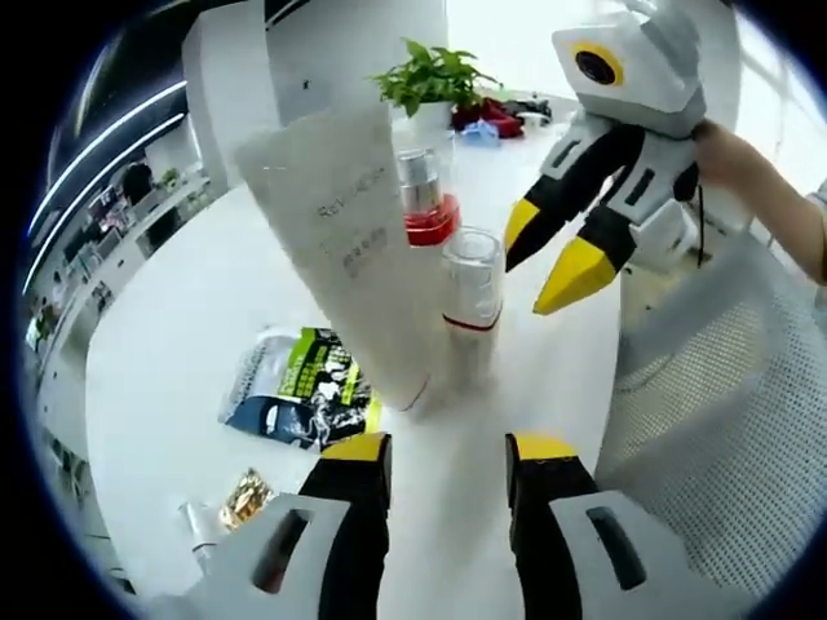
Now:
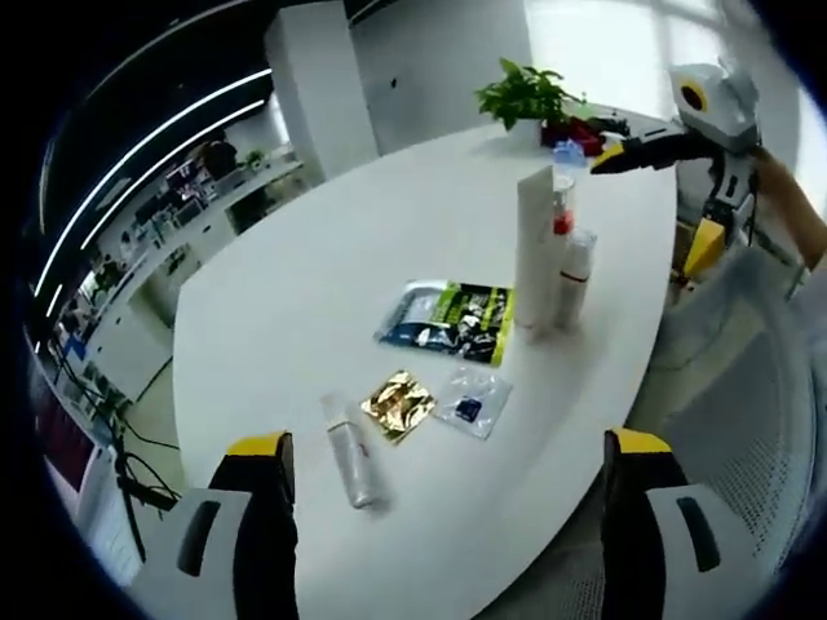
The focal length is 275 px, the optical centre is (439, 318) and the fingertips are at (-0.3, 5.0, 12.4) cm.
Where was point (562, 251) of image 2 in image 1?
[435, 276]
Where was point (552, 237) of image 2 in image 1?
[404, 250]
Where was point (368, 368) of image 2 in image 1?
[220, 464]
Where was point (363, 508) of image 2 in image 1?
out of view
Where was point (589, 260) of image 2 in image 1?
[497, 289]
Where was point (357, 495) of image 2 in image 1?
out of view
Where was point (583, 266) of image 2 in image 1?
[483, 301]
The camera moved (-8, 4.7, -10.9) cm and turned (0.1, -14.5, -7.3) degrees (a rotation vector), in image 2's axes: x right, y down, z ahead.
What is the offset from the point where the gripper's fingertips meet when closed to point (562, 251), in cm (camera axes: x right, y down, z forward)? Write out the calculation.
Match in image 1: (435, 276)
Lens distortion: too large to triangulate
Estimated depth ≈ 23.2 cm
Right of the camera ≈ 11.4 cm
Down from the camera ≈ -6.3 cm
Offset = (right, down, depth) - fingertips = (11.4, -6.3, 23.2) - (-0.3, 5.0, 12.4) = (11.7, -11.3, 10.8) cm
If I closed now, would that point be between the fingertips? no
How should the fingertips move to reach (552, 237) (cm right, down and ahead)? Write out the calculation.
Match in image 1: (404, 250)
Lens distortion: too large to triangulate
Estimated depth ≈ 21.6 cm
Right of the camera ≈ 9.7 cm
Down from the camera ≈ -7.1 cm
Offset = (right, down, depth) - fingertips = (9.7, -7.1, 21.6) - (-0.3, 5.0, 12.4) = (10.0, -12.1, 9.2) cm
If I closed now, would that point be between the fingertips? no
